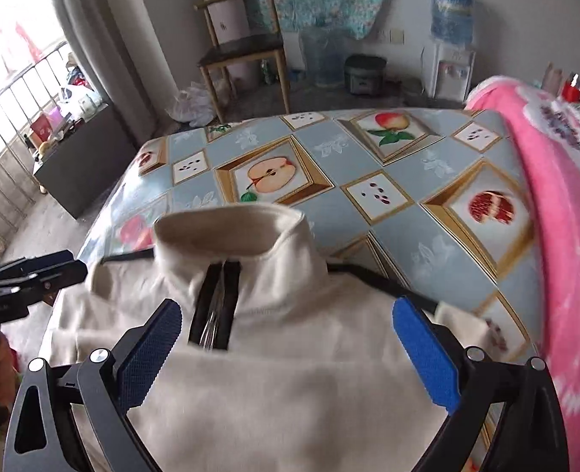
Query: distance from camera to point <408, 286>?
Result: 236 mm
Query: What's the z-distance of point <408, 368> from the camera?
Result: 177 mm
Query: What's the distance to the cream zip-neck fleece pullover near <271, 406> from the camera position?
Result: 179 mm
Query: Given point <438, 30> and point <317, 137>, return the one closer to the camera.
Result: point <317, 137>
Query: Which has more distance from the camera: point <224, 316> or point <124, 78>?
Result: point <124, 78>
